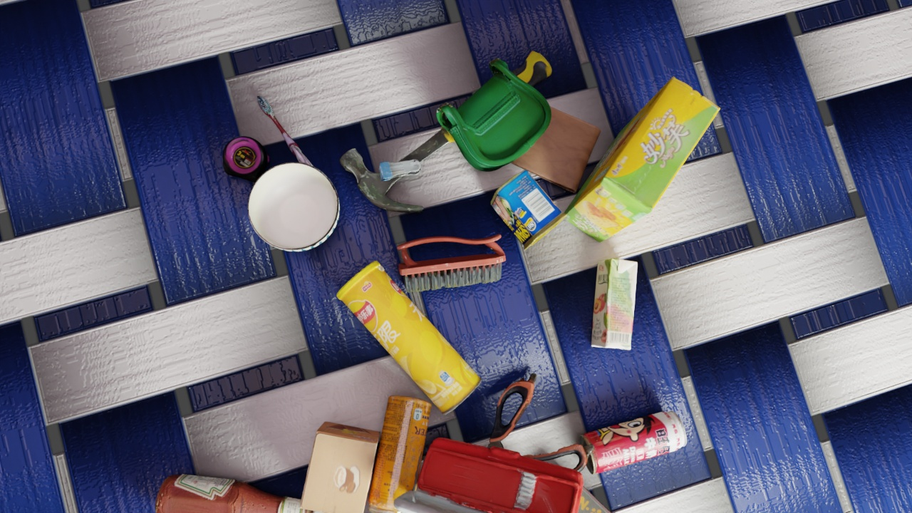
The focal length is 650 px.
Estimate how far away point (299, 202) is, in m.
0.838
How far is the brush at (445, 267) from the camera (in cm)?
88.2
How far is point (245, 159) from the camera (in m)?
0.869
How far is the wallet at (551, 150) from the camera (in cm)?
93.0
